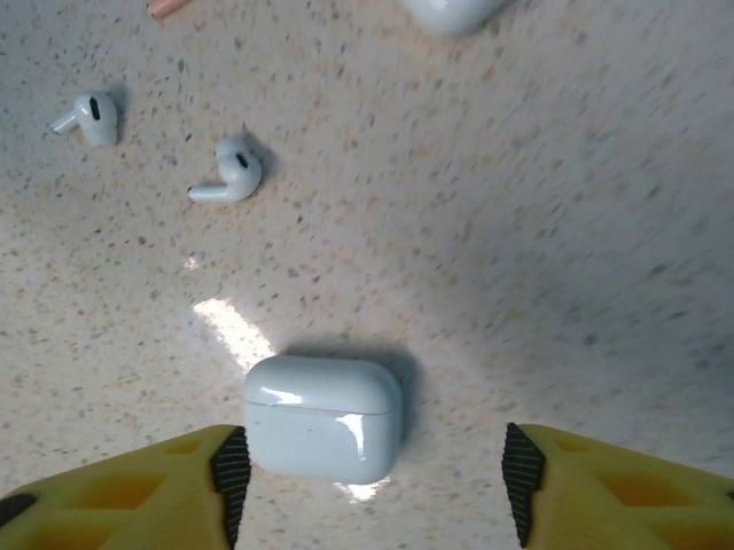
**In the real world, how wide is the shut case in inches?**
2.3

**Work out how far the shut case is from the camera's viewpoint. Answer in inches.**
6.1

